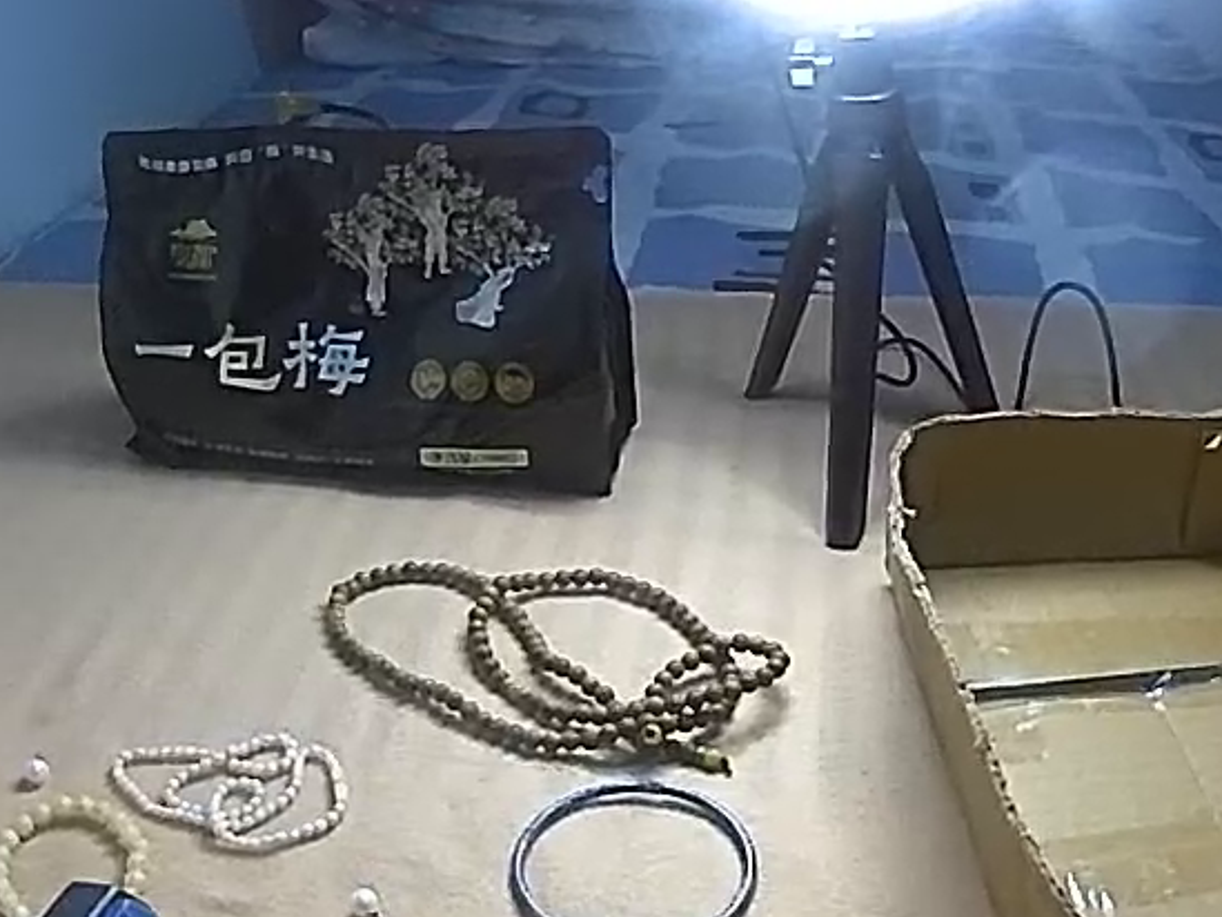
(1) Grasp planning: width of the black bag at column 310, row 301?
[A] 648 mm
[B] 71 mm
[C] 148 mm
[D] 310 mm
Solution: C
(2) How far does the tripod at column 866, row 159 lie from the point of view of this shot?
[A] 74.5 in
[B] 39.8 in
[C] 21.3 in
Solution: C
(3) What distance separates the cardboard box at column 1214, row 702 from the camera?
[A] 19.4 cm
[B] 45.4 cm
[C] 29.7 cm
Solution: B
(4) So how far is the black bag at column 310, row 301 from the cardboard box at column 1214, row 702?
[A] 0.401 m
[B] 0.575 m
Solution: A
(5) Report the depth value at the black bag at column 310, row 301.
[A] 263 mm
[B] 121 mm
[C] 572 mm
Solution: C
